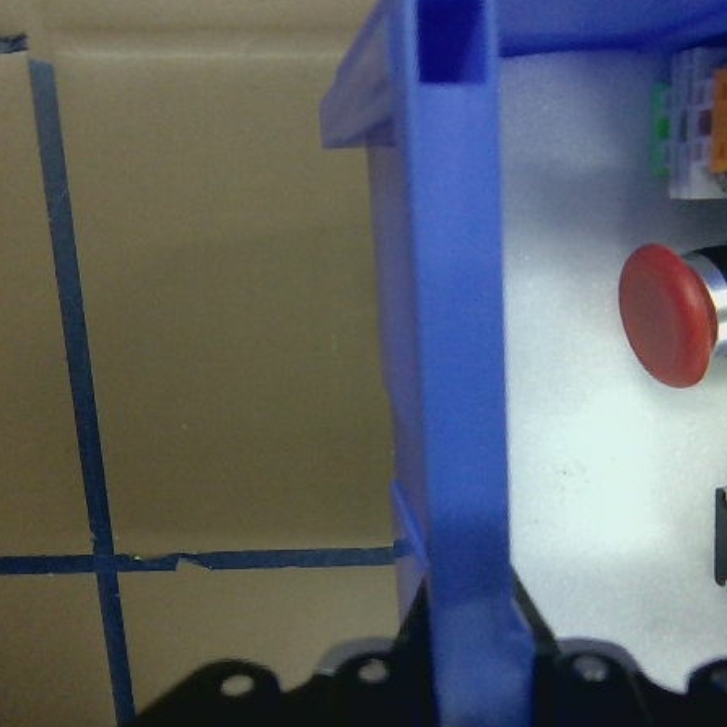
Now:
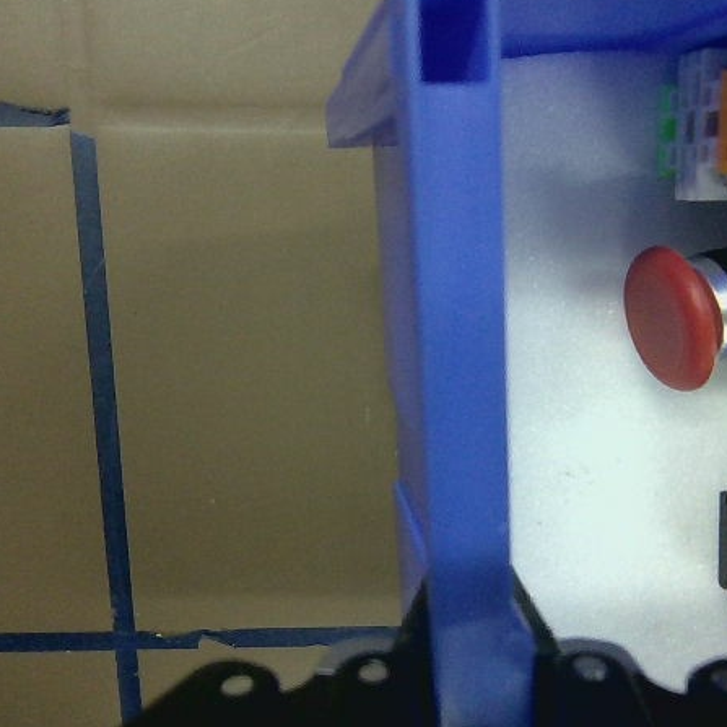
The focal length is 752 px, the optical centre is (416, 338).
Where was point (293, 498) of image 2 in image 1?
[264, 425]
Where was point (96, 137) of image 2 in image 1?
[55, 63]
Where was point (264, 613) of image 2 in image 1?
[239, 537]
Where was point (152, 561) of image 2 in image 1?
[128, 487]
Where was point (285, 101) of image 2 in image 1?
[244, 25]
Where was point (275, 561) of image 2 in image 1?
[248, 487]
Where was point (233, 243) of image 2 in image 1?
[196, 171]
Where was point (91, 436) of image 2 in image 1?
[64, 365]
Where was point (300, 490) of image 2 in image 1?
[270, 417]
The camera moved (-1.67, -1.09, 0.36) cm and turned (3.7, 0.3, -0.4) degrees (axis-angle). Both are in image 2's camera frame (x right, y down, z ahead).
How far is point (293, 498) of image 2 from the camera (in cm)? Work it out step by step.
Match in image 1: (264, 425)
Lens distortion: small
Without the rotation = (264, 425) rotated by (-3.7, -0.3, 0.4) degrees = (258, 474)
Disparity in x = 258 − 293 = -35 px
Pixels from centre = 258 − 416 = -158 px
Depth = (focal length × move right − pixels from centre × move ahead) / disparity = (752 × (-1.67) − (-158) × 0.36) / (-35) = (-1255.84 − (-56.88)) / (-35) = -1198.96 / (-35) = 34.3 cm
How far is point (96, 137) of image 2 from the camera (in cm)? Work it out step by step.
Match in image 1: (55, 63)
Lens distortion: small
Without the rotation = (55, 63) rotated by (-3.7, -0.3, 0.4) degrees = (60, 114)
Disparity in x = 60 − 96 = -36 px
Pixels from centre = 60 − 416 = -356 px
Depth = (focal length × move right − pixels from centre × move ahead) / disparity = (752 × (-1.67) − (-356) × 0.36) / (-36) = (-1255.84 − (-128.16)) / (-36) = -1127.68 / (-36) = 31.3 cm
